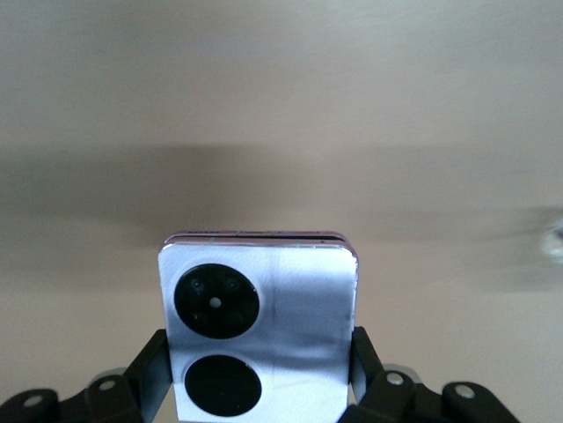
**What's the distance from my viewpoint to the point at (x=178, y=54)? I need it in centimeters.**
I'd say 21.5 cm.

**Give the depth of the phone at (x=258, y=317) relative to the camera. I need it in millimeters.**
About 126 mm from the camera.

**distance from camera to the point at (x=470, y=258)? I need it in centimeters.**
Estimated at 32.0 cm.

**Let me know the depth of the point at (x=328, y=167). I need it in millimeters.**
Maybe 263 mm.

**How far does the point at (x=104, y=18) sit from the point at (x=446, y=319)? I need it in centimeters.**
Roughly 40.0 cm in a straight line.

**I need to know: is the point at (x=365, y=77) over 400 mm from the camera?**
No.

